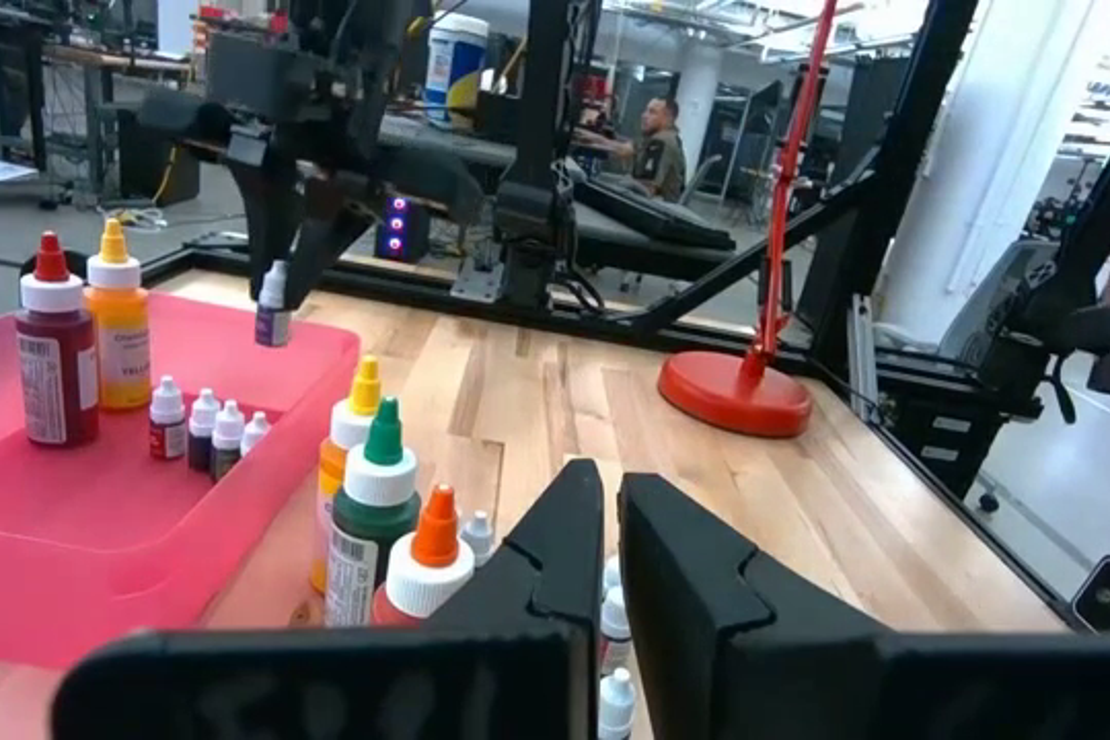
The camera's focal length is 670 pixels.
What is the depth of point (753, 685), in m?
0.054
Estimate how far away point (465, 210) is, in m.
0.407
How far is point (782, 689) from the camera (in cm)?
4.9
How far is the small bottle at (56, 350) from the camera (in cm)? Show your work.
Physical size ≈ 12.3 cm
Opposite edges: (45, 233), (66, 444)
Size in pixels = √((66 − 45)² + (444 − 233)²) = 212 px
Depth = focal length × physical size / size in pixels = 670 × 12.3 / 212 = 38.9 cm
